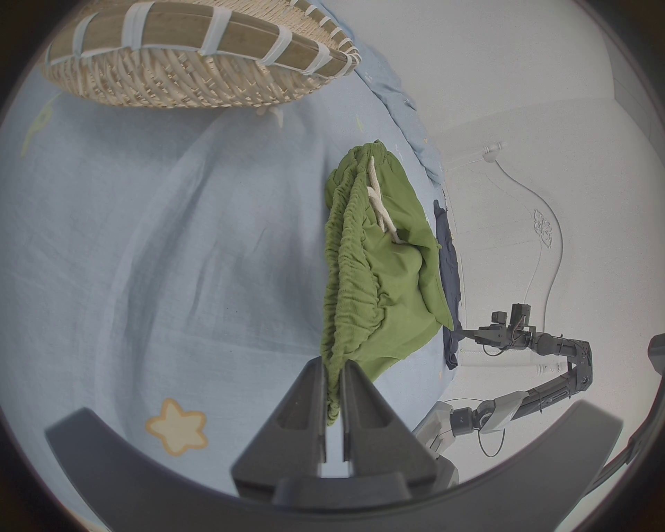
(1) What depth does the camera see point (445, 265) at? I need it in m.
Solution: Approx. 0.627 m
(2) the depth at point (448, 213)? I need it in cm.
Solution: Approx. 102.7 cm
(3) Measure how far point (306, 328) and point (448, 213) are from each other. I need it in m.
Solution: Approx. 1.252 m
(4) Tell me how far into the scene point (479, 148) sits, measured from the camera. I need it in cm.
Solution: Approx. 95.8 cm
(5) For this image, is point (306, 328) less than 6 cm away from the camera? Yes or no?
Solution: No
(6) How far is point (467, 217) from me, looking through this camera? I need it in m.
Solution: Approx. 0.923 m
